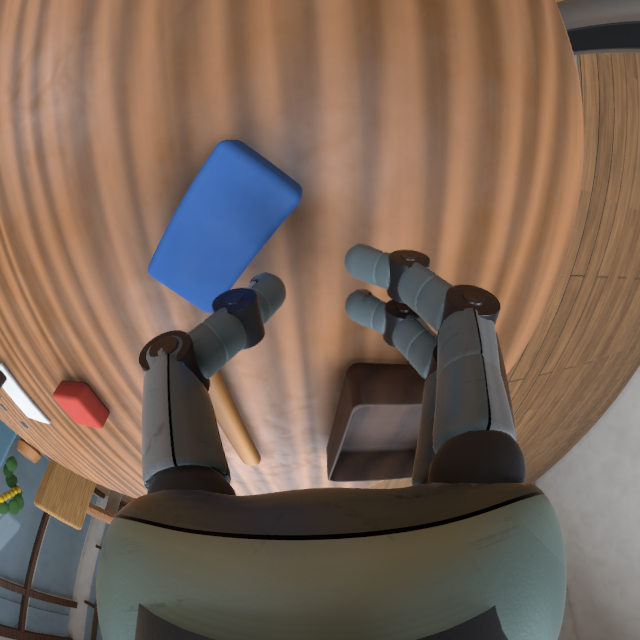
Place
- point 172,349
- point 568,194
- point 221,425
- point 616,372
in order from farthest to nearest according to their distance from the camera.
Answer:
point 616,372
point 221,425
point 568,194
point 172,349

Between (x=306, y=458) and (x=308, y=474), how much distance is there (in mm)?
56

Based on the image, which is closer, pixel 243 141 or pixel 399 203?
pixel 243 141

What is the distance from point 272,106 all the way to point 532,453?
12.365 ft

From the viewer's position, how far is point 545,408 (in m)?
1.74

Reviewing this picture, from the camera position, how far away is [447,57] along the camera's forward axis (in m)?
0.09

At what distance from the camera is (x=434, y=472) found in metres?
0.04

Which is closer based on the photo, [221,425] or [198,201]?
[198,201]

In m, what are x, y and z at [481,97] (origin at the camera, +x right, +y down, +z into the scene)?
(0.094, -0.130, 0.106)

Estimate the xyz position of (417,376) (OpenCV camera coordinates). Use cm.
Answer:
(7.8, 4.5, 21.2)

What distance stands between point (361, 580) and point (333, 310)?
17.7 centimetres

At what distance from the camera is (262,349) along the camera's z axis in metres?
0.21

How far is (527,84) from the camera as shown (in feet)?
0.31

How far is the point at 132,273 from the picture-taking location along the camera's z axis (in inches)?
6.68

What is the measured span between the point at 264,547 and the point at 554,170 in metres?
0.24

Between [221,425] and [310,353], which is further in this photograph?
[221,425]

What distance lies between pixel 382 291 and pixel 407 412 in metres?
0.15

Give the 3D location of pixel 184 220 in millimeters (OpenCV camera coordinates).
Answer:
(-68, -50, 123)

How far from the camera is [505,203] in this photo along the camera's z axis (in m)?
0.14

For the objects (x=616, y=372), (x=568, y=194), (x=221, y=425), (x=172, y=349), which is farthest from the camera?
(x=616, y=372)

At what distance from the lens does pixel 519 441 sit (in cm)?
205.2

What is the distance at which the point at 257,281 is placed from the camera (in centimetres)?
11.8

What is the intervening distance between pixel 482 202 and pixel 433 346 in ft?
0.39
